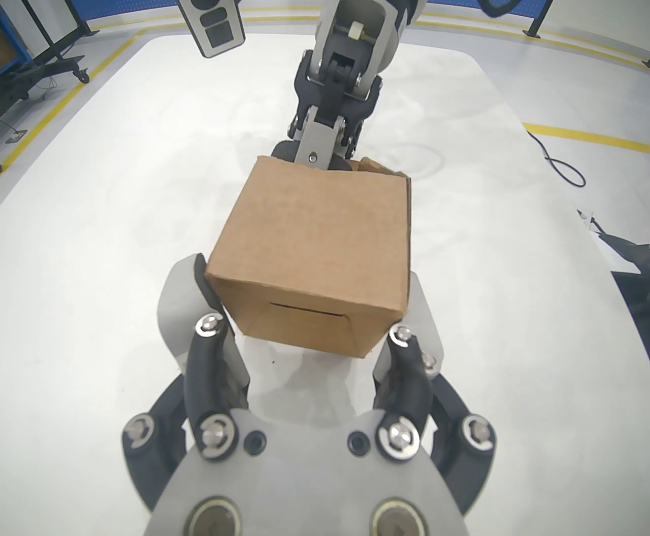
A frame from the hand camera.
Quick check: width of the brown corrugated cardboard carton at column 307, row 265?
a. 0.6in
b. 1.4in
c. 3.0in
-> c.
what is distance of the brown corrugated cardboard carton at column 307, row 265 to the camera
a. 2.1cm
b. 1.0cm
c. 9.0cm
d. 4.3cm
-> c.
